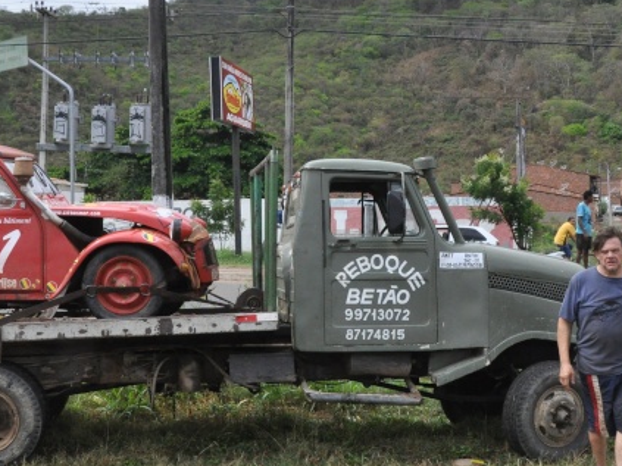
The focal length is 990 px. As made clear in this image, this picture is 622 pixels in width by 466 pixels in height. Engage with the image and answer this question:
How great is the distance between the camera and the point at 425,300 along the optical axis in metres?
6.94

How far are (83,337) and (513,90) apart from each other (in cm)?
6697

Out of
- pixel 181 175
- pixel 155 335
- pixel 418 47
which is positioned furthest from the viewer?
pixel 418 47

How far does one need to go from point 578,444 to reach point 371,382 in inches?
60.7

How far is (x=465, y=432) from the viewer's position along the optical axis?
7958 mm

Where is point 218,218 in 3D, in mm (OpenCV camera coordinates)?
(-2902, -459, 31045)

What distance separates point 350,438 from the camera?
25.0 ft

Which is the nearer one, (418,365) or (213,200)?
(418,365)

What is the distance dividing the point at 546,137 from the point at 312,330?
2389 inches

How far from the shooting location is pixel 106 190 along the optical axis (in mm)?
46871

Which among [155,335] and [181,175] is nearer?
[155,335]

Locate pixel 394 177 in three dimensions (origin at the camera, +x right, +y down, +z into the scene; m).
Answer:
(0.58, -0.39, 7.01)

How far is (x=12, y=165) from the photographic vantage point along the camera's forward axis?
714 centimetres

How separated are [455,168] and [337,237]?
168 feet

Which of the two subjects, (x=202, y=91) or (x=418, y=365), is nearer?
(x=418, y=365)

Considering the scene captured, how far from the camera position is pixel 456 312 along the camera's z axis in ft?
22.9

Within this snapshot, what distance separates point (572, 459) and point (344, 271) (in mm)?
2049

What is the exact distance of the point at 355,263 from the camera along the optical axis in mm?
6868

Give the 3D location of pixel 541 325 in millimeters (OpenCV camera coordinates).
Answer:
(1635, 658, 7107)

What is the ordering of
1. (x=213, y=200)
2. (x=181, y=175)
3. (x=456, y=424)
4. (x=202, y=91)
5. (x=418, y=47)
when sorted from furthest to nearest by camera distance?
1. (x=418, y=47)
2. (x=202, y=91)
3. (x=181, y=175)
4. (x=213, y=200)
5. (x=456, y=424)

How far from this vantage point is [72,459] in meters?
6.96

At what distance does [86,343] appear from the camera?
23.3 feet

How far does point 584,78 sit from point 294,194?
68.5m
